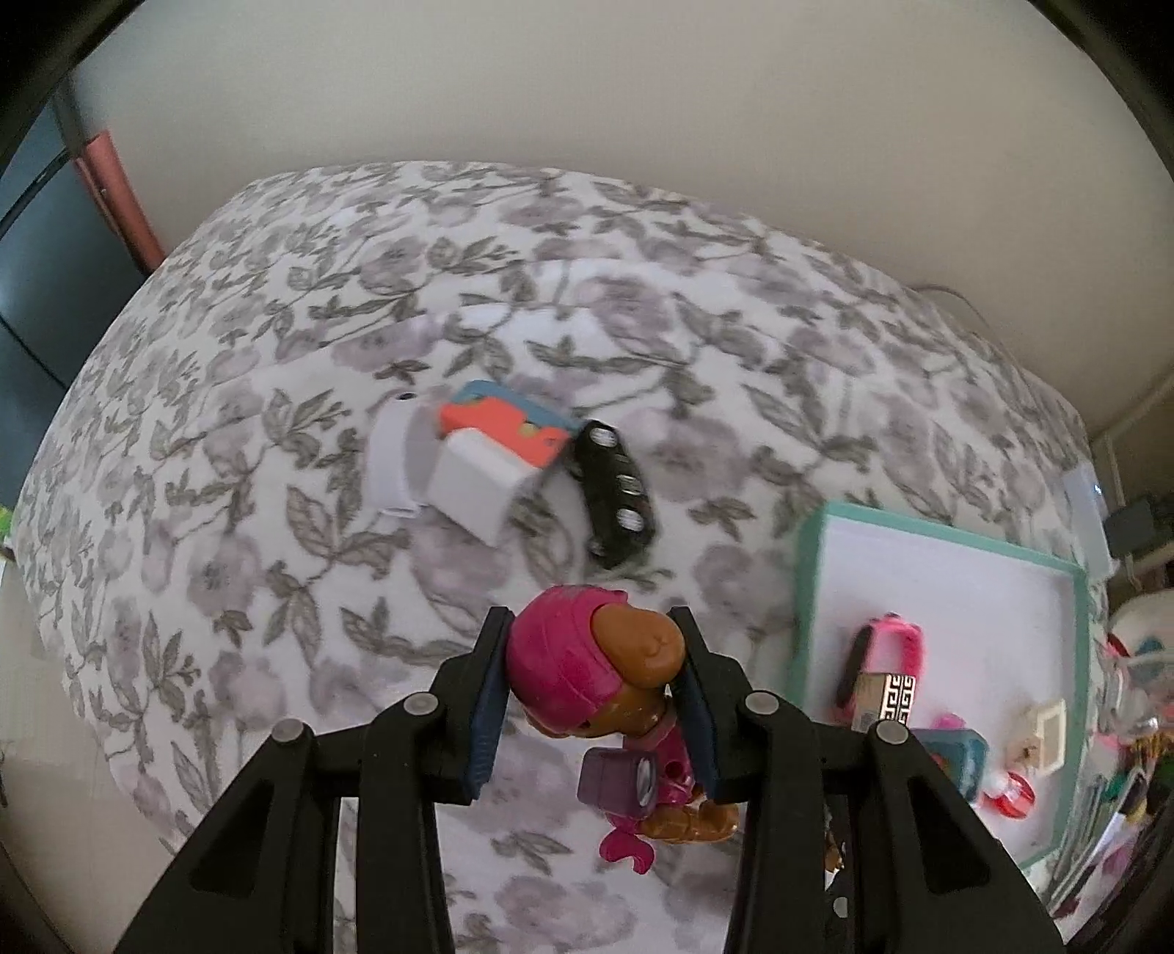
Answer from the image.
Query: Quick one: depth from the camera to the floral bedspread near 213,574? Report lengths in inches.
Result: It's 8.4 inches away.
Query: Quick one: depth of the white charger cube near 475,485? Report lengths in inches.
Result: It's 8.1 inches away.
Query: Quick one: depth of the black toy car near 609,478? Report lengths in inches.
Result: It's 8.3 inches away.
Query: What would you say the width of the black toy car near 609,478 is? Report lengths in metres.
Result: That'd be about 0.030 metres.
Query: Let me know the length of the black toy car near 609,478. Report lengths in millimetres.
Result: Somewhere around 70 millimetres.
